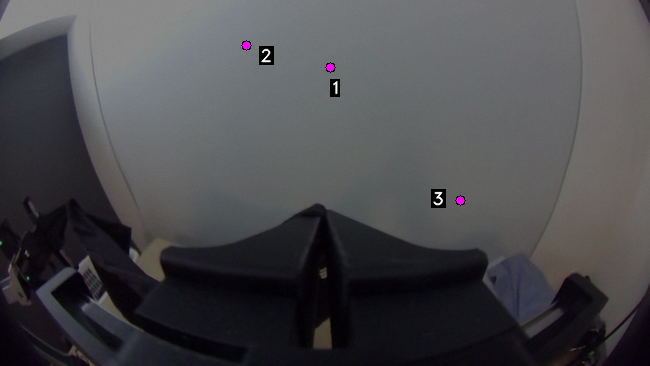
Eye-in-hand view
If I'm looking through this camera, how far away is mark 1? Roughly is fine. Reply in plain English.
0.48 m from the camera.
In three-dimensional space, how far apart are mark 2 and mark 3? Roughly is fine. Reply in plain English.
Best guess: 0.68 m.
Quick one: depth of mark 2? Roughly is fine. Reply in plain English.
The camera is 0.49 m from mark 2.
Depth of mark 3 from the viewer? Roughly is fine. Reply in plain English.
It's roughly 0.55 m from the lens.
